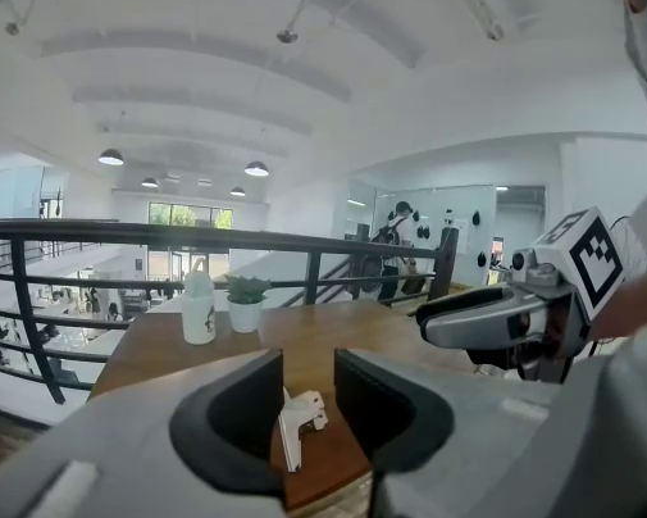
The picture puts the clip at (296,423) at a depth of 24.2 centimeters.
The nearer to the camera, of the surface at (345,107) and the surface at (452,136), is the surface at (452,136).
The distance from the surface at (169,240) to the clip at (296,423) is 69.8 centimeters.
